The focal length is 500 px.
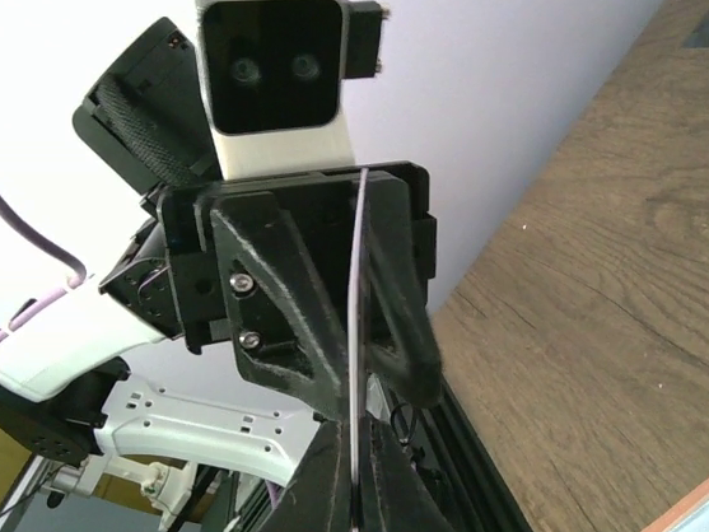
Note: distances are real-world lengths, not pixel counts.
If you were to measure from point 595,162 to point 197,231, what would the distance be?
526mm

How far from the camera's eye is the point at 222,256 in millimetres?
158

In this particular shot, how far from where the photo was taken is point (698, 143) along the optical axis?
45.2 cm

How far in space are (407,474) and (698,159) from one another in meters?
0.493

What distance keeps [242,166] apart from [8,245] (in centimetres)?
66.1

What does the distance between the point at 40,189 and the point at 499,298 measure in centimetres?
60.0

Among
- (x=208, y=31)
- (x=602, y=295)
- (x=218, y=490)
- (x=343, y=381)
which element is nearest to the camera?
(x=343, y=381)

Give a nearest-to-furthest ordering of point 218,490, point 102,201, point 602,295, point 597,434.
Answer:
point 597,434
point 602,295
point 102,201
point 218,490

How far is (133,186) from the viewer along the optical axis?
0.834ft

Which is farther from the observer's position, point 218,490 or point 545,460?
point 218,490

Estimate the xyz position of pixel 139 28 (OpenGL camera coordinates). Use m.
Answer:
(-0.252, 0.278, -0.577)

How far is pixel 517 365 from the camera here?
0.512m

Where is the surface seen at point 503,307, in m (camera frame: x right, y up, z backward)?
(0.174, -0.049, -0.583)

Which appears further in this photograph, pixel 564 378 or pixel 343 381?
pixel 564 378

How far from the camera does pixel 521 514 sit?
415 mm

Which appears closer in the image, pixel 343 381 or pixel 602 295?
pixel 343 381

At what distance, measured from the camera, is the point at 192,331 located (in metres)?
0.188

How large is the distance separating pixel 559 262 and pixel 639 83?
0.235 m

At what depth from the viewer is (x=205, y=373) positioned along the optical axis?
2.552ft

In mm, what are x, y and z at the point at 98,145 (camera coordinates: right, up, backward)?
(-125, 59, -239)

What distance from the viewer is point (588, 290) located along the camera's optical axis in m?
0.477

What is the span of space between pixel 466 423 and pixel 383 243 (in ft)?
1.456

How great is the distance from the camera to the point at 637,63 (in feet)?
1.946
